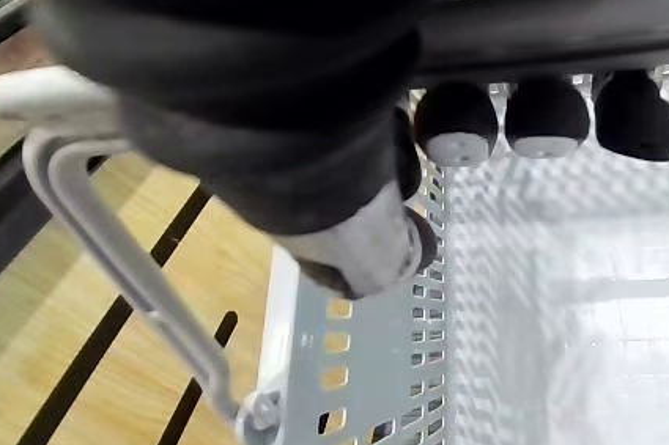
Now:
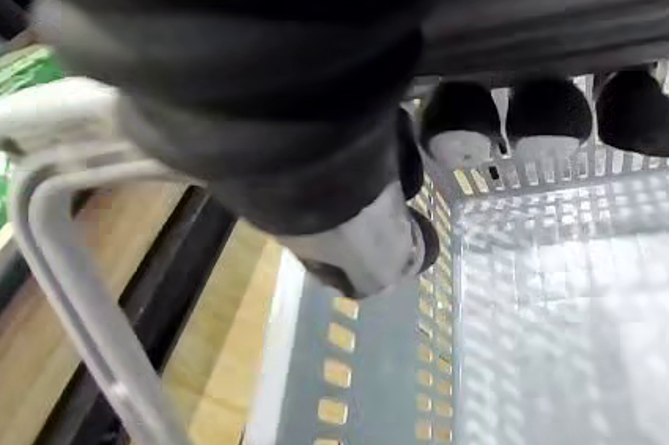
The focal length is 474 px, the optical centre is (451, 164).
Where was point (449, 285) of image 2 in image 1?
hidden
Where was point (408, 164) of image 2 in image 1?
on the gripper
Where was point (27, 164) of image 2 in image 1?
moved
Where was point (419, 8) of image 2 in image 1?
on the gripper
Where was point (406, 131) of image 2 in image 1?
on the gripper
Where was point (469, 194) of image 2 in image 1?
hidden
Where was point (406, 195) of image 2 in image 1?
on the gripper
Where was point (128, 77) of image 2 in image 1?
on the gripper
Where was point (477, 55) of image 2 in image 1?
on the gripper
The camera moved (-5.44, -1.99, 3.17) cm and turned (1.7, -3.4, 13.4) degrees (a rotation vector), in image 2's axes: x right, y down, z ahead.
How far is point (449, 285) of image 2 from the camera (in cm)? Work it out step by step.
In image 1: hidden, so can't triangulate
Estimated depth ≈ 36.5 cm
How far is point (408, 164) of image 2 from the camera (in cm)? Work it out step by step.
In image 1: it moves with the camera, so can't triangulate
Estimated depth ≈ 10.2 cm
